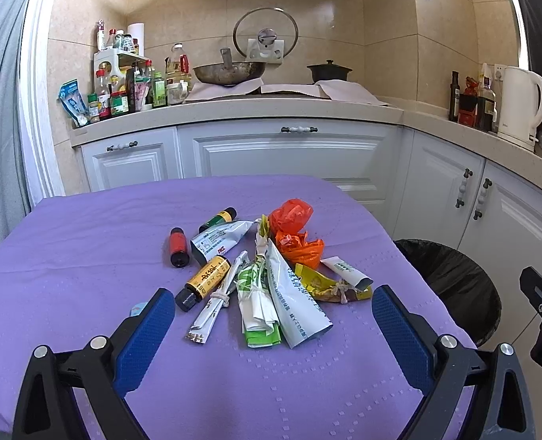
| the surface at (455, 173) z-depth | 56cm |
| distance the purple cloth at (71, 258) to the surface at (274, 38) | 118cm |
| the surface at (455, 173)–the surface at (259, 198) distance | 59cm |
